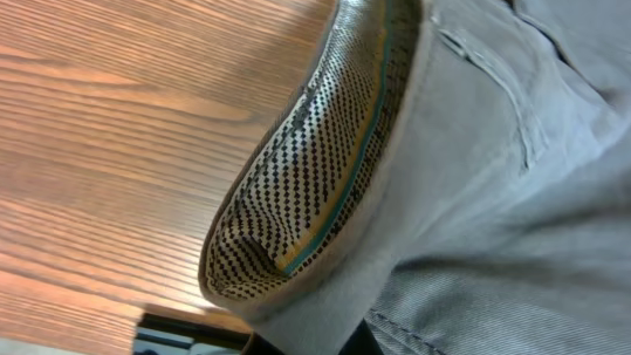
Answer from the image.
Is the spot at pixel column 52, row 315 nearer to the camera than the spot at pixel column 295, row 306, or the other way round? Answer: That's the spot at pixel column 295, row 306.
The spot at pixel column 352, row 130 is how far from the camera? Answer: Depth: 8.4in.
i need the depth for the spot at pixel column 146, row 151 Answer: Approximately 12.4in.
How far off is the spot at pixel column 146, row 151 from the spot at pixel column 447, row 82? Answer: 9.5in or so.
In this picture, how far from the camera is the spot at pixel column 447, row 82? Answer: Depth: 10.2in.
